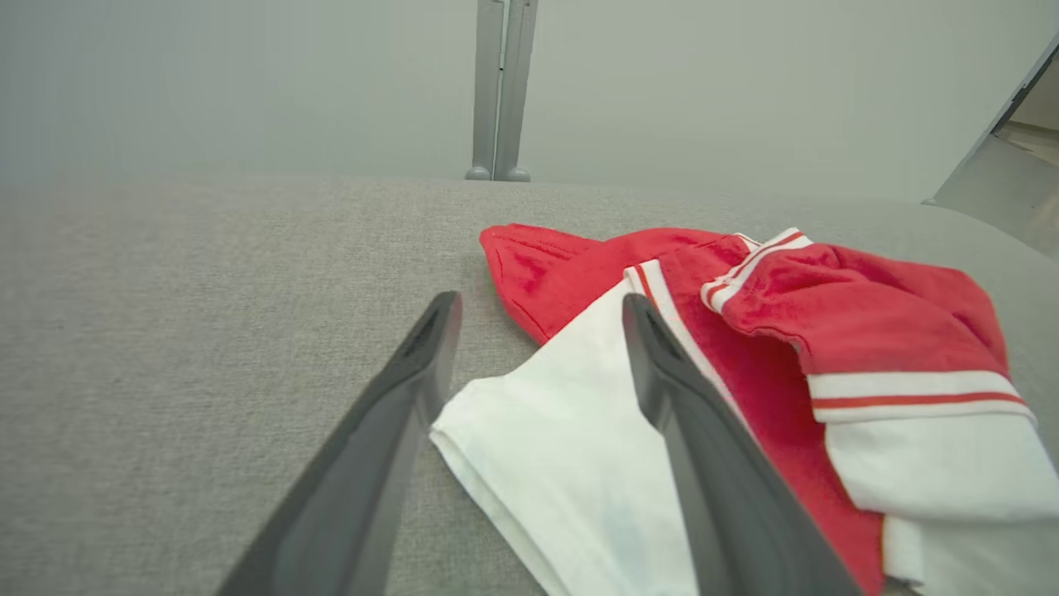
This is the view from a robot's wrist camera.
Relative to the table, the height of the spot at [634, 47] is 5.4 centimeters.
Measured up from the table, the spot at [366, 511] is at 8.3 centimeters.
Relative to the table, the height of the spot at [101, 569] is 0.0 centimeters.
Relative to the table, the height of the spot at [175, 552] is 0.0 centimeters.
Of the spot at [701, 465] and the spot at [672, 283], the spot at [672, 283] is lower.
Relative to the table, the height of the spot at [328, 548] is 8.5 centimeters.
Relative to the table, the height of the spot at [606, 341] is 1.5 centimeters.
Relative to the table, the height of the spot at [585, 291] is 1.7 centimeters.
